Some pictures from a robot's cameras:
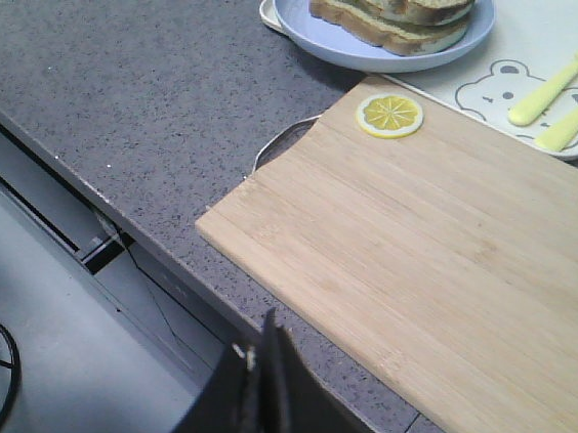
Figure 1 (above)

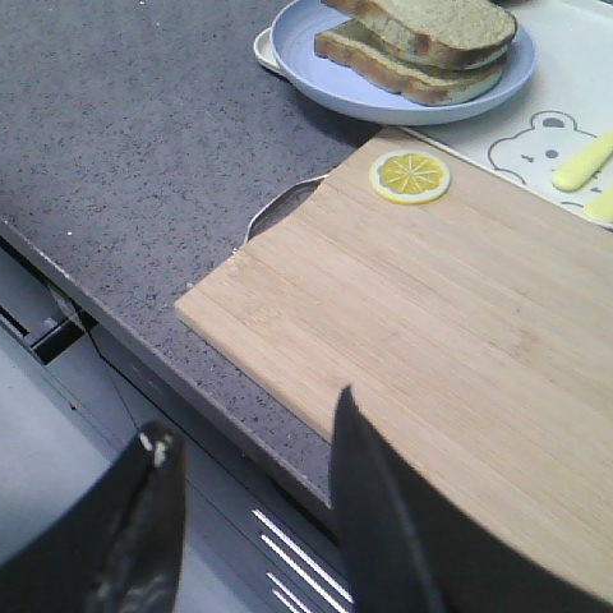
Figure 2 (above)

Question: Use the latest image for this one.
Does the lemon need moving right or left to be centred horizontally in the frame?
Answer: left

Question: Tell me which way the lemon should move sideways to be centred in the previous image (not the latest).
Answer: left

